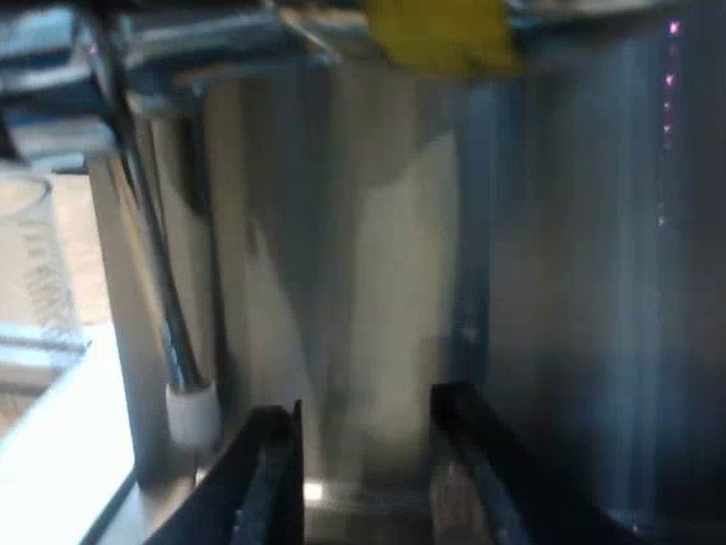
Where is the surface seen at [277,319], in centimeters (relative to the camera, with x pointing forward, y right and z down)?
(19.2, -2.1, 1.2)

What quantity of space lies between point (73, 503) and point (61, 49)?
0.561 ft

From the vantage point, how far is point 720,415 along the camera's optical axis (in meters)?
0.177

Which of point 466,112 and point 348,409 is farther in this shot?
point 348,409

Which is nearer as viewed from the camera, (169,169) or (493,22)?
(493,22)

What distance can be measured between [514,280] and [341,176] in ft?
0.148

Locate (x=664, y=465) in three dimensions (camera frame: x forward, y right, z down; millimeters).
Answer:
(186, 71, 46)

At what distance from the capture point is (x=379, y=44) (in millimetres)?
91

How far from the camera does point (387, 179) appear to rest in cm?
17.1

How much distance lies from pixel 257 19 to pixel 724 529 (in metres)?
0.164

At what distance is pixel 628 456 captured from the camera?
187 millimetres

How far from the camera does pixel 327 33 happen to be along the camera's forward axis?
0.093 metres

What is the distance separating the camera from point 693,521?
19.0cm

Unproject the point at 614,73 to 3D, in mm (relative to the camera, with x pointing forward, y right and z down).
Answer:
(153, 49, -39)

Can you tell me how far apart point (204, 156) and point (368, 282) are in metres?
0.048

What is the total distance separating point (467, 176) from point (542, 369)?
0.162 feet

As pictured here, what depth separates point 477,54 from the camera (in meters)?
0.090

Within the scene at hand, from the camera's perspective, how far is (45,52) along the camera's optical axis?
0.289ft

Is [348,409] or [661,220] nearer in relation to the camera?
[661,220]

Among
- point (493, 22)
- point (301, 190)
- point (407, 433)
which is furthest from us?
point (407, 433)

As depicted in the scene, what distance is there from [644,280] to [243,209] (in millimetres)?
91

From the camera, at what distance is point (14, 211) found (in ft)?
0.962

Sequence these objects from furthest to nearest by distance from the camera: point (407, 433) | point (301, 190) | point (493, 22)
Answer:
point (407, 433) → point (301, 190) → point (493, 22)
